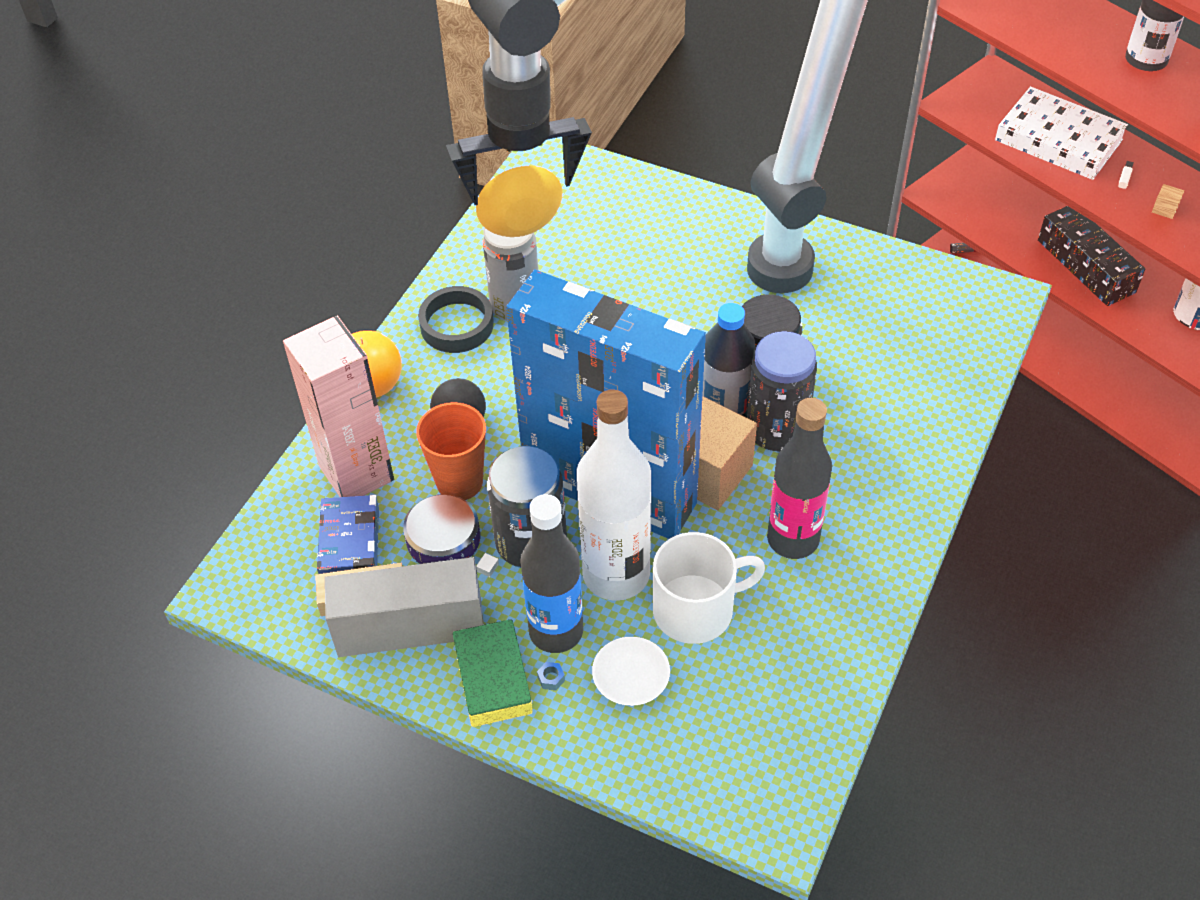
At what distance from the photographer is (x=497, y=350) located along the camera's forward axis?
1.87 metres

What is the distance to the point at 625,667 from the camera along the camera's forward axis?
1.58m

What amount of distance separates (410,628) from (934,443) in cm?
66.0

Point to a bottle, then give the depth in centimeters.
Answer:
[551, 580], 148.9 centimeters

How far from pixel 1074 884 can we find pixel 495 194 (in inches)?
56.64

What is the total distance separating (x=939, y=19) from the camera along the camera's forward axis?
3596mm

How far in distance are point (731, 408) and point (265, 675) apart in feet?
3.77

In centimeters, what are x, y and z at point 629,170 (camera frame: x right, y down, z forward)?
(4.1, -39.1, 206.9)

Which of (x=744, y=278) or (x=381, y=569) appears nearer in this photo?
(x=381, y=569)

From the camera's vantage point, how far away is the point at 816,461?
1544 millimetres

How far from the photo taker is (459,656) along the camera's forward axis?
156.6cm

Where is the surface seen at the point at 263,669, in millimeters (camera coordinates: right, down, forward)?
(-578, 377, 2541)

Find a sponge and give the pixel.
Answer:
[492, 673]

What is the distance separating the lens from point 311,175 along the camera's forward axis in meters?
3.30

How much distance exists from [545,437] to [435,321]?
1.067 ft

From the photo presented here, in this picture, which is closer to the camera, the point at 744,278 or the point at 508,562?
the point at 508,562

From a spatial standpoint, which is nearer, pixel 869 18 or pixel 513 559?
pixel 513 559

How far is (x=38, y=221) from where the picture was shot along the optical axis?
127.24 inches

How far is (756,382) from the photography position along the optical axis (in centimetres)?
168.4
